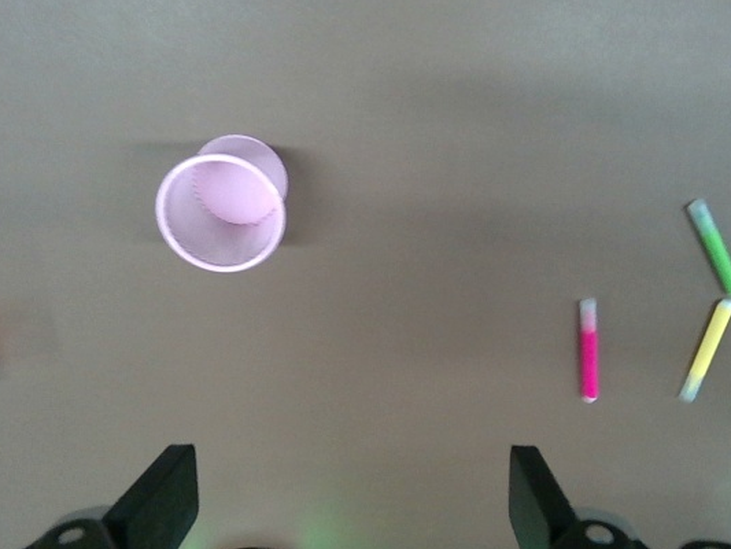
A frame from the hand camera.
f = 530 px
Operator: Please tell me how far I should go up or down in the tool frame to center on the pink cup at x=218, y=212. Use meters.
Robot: 0.093 meters up
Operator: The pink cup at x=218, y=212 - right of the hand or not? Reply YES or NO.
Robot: NO
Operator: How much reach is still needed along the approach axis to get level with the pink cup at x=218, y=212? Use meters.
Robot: approx. 0.320 meters
